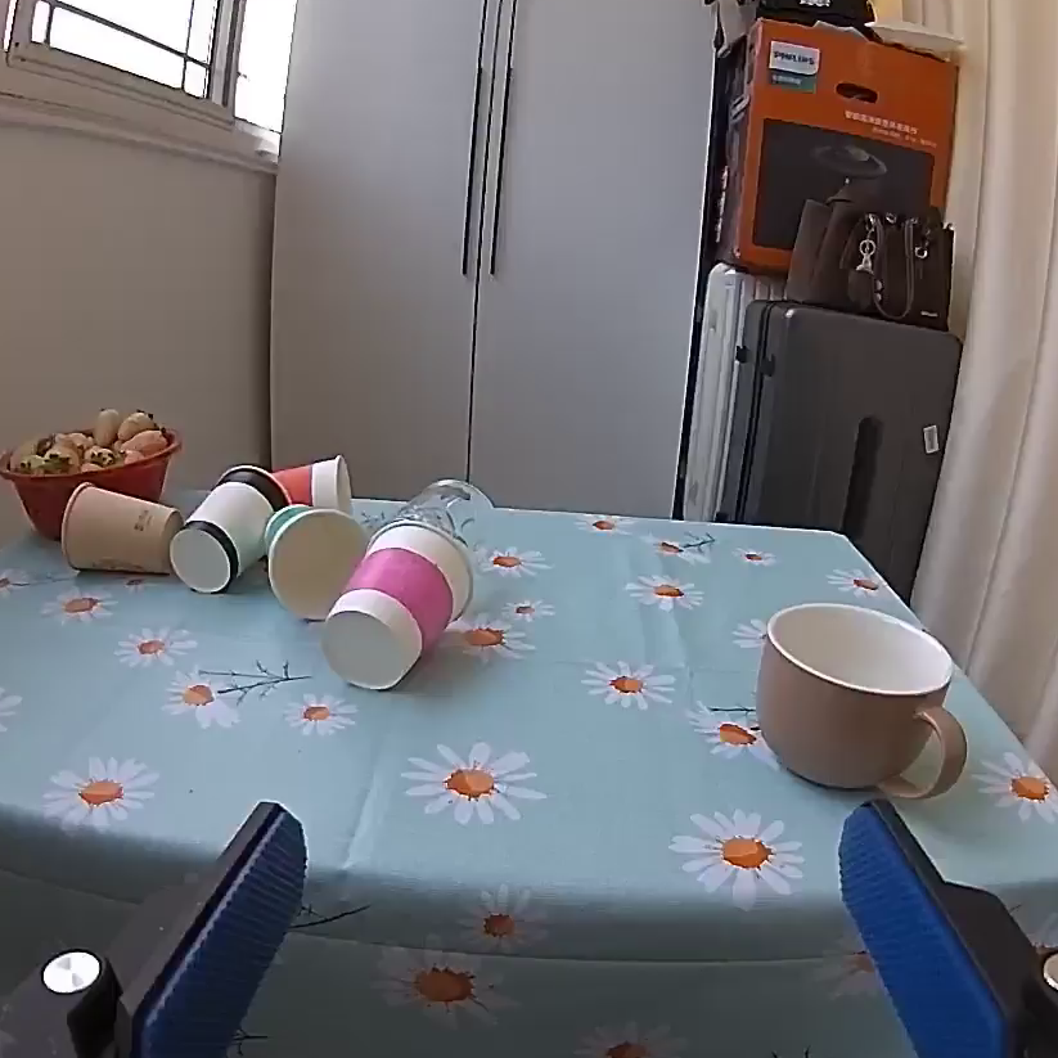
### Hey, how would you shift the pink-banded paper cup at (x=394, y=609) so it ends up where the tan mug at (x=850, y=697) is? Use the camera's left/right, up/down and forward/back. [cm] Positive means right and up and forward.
(+22.6, -4.0, -8.4)

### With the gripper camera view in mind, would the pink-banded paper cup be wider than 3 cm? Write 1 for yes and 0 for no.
1

